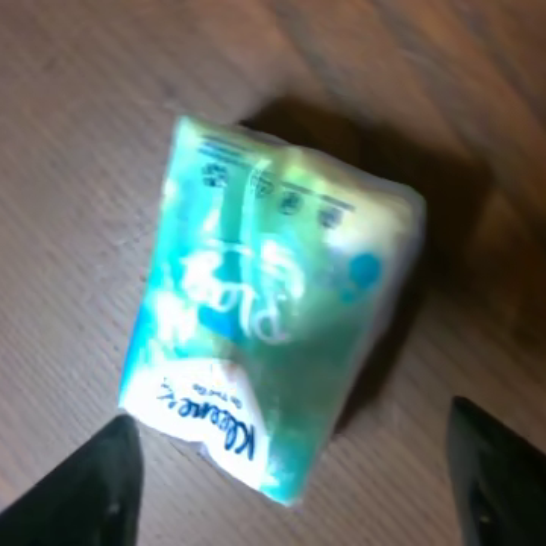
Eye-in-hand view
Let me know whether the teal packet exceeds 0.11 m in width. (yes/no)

no

